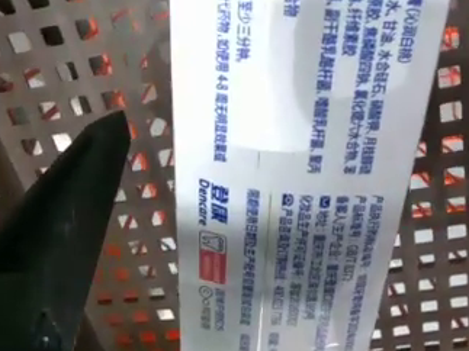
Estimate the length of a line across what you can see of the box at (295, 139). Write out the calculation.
Physical size ≈ 4.2 cm
Edges: (174, 139), (418, 139)
Apparent size = 418 - 174 = 244 px
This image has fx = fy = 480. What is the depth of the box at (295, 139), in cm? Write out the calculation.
Depth = focal length · physical size / apparent size = 480 · 4.2 / 244 = 8.3 cm
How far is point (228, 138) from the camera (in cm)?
8.1
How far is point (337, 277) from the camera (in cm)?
9.2
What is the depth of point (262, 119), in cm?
7.9
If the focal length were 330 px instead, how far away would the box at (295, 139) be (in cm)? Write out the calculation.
Depth = focal length · physical size / apparent size = 330 · 4.2 / 244 = 5.7 cm
